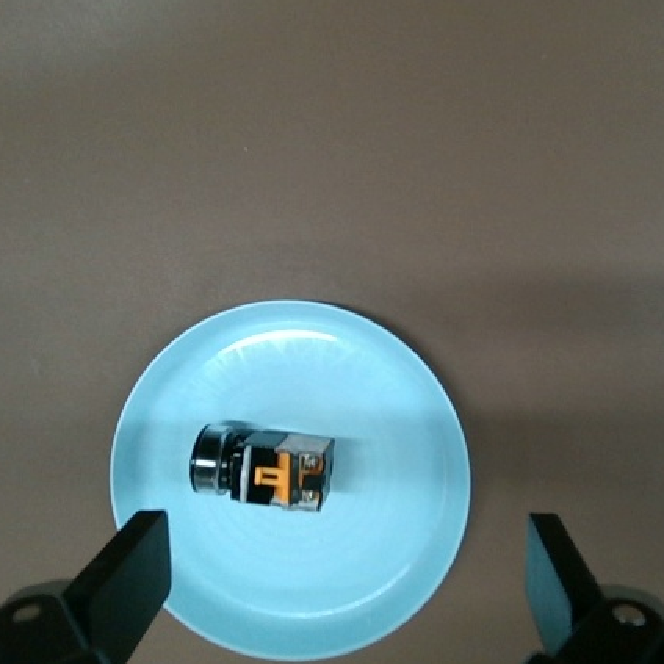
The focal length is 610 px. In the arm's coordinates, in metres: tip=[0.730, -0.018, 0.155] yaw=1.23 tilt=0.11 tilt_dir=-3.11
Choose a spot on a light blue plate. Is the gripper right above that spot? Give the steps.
Light blue plate: pixel (396, 403)
Spot straight below the gripper: (378, 439)
Gap right in the picture ~ 0.009 m
Gap up in the picture ~ 0.019 m
Picture right, in the arm's axes = (cos(yaw), sin(yaw)) = (cos(1.23), sin(1.23)) = (0.334, 0.942)
Picture up, in the arm's axes = (-sin(yaw), cos(yaw)) = (-0.942, 0.334)
Move = gap right * picture right + gap up * picture up = 0.009 * (0.334, 0.942) + 0.019 * (-0.942, 0.334) = (-0.015, 0.015) m
New position = tip + move = (0.730, -0.018) + (-0.015, 0.015) = (0.715, -0.003) m
Distance to move = sqrt((-0.015)**2 + 0.015**2) = 0.021 m
Lined up (within 0.02 m)? 0.021 >= 0.02, so no
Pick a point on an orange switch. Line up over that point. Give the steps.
Orange switch: pixel (262, 475)
Spot straight below the gripper: (378, 439)
Gap right in the picture ~ -0.055 m
Gap up in the picture ~ -0.011 m
Picture right, in the arm's axes = (cos(yaw), sin(yaw)) = (cos(1.23), sin(1.23)) = (0.334, 0.942)
Picture up, in the arm's axes = (-sin(yaw), cos(yaw)) = (-0.942, 0.334)
Move = gap right * picture right + gap up * picture up = -0.055 * (0.334, 0.942) + (-0.011) * (-0.942, 0.334) = (-0.008, -0.055) m
New position = tip + move = (0.730, -0.018) + (-0.008, -0.055) = (0.722, -0.073) m
Distance to move = sqrt((-0.008)**2 + (-0.055)**2) = 0.056 m
Lined up already (within 0.02 m)? 0.056 >= 0.02, so no
